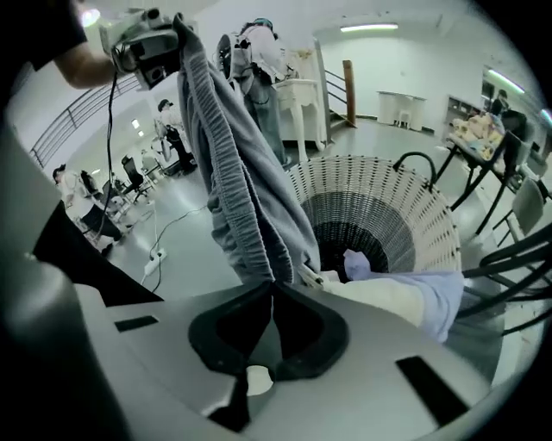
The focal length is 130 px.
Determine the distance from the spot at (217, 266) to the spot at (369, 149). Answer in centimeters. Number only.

183.5

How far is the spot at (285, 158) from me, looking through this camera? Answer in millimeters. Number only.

1223

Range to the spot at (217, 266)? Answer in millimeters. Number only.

669

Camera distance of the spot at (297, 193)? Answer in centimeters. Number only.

40.9

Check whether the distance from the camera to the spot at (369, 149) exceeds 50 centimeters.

yes

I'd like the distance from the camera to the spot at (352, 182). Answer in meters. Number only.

0.400

